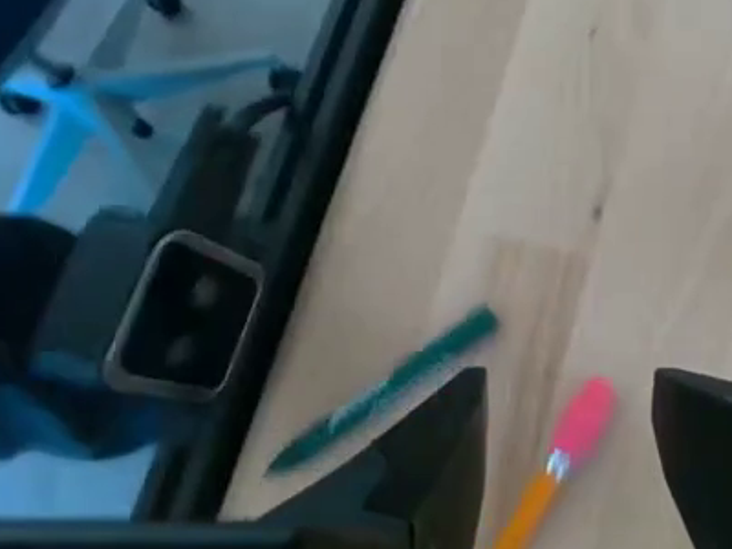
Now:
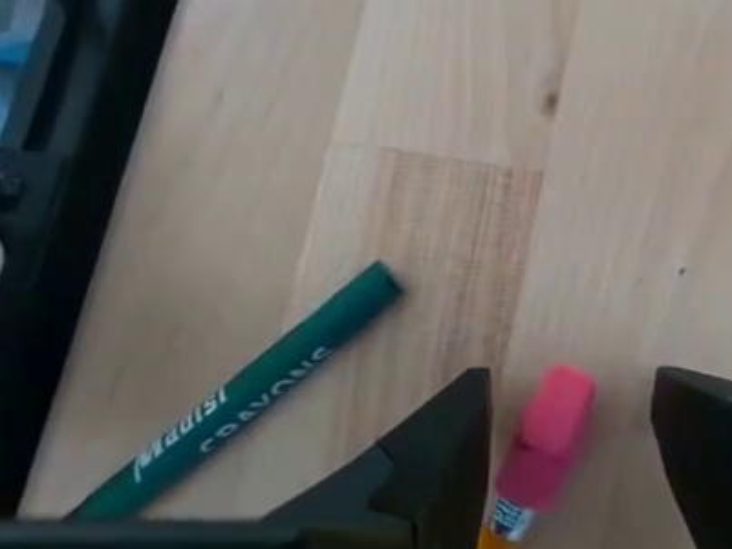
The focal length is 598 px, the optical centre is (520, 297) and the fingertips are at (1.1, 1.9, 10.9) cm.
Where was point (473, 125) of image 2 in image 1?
[547, 223]
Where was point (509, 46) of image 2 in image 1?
[574, 178]
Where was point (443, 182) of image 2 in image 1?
[527, 259]
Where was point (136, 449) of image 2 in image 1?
[330, 412]
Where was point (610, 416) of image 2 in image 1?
[625, 415]
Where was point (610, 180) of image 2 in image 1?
[630, 263]
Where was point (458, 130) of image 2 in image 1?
[537, 226]
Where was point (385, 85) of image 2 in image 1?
[495, 200]
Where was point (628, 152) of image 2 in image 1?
[642, 248]
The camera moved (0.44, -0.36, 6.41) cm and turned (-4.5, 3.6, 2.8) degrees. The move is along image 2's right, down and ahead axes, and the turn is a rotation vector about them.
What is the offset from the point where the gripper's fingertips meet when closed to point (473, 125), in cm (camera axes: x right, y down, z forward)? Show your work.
Same point in image 1: (547, 223)
Lens distortion: small
With the camera's turn undone = (547, 223) rotated by (4.5, -3.6, -2.8) degrees = (505, 174)
Disparity in y = 174 − 125 = 49 px
Pixels from centre = 174 − 297 = -123 px
Depth = (focal length × move down − pixels from centre × move ahead) / disparity = (598 × (-0.36) − (-123) × 6.41) / 49 = (-215.28 − (-788.43)) / 49 = 573.15 / 49 = 11.7 cm
Right of the camera = (x − centre x) × depth / focal length = (473 − 520) × 11.7 / 598 = -0.9 cm
Down from the camera = (y − centre y) × depth / focal length = (125 − 297) × 11.7 / 598 = -3.4 cm
Offset = (right, down, depth) − fingertips = (-0.9, -3.4, 11.7) − (1.1, 1.9, 10.9) = (-2.0, -5.3, 0.8) cm
Between the fingers? no
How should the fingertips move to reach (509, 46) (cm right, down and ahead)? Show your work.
Same point in image 1: (574, 178)
Lens distortion: small
With the camera's turn undone = (574, 178) rotated by (4.5, -3.6, -2.8) degrees = (530, 127)
Disparity in y = 127 − 46 = 81 px
Pixels from centre = 127 − 297 = -170 px
Depth = (focal length × move down − pixels from centre × move ahead) / disparity = (598 × (-0.36) − (-170) × 6.41) / 81 = (-215.28 − (-1089.7)) / 81 = 874.42 / 81 = 10.8 cm
Right of the camera = (x − centre x) × depth / focal length = (509 − 520) × 10.8 / 598 = -0.2 cm
Down from the camera = (y − centre y) × depth / focal length = (46 − 297) × 10.8 / 598 = -4.5 cm
Offset = (right, down, depth) − fingertips = (-0.2, -4.5, 10.8) − (1.1, 1.9, 10.9) = (-1.3, -6.4, -0.1) cm
Between the fingers? no
